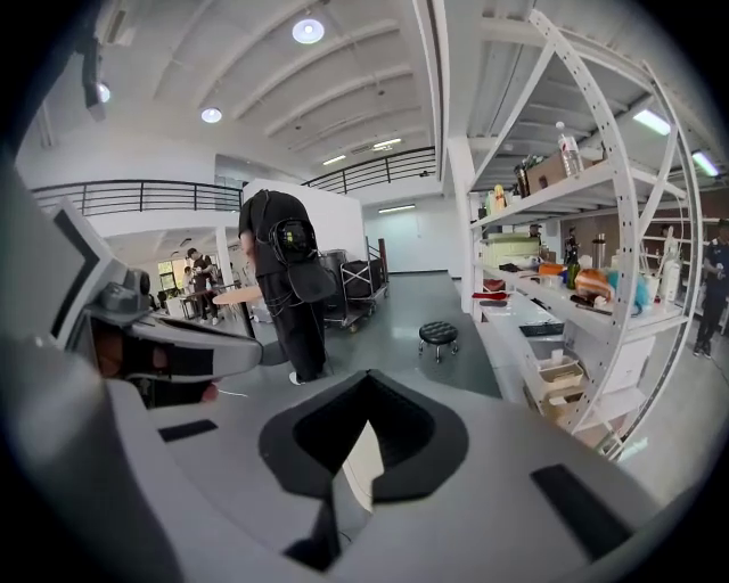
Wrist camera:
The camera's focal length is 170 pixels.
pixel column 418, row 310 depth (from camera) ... 2.5 meters
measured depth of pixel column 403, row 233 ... 5.2 meters
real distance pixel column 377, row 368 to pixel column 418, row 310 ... 1.3 meters
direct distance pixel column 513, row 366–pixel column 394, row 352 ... 1.1 meters
